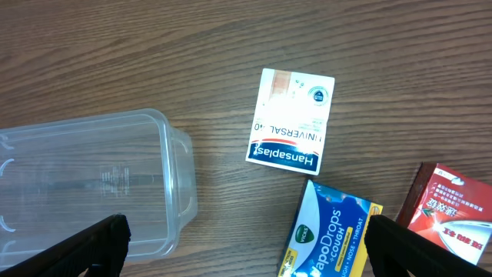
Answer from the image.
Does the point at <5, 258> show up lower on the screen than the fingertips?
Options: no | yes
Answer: yes
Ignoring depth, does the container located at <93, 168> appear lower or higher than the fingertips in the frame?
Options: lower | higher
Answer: higher
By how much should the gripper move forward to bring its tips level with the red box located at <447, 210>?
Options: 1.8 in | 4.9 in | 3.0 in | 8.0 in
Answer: 4.9 in
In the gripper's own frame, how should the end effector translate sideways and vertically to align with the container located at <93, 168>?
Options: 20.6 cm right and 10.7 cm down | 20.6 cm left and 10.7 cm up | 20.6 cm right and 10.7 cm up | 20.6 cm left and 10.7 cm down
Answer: 20.6 cm left and 10.7 cm down
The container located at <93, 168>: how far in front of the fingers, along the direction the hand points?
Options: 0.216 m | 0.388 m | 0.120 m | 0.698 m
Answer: 0.216 m
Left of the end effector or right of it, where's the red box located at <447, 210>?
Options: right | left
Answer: right
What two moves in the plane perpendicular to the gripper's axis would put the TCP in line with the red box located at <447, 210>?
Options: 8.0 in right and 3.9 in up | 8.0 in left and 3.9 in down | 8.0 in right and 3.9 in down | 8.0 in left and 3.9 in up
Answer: 8.0 in right and 3.9 in down
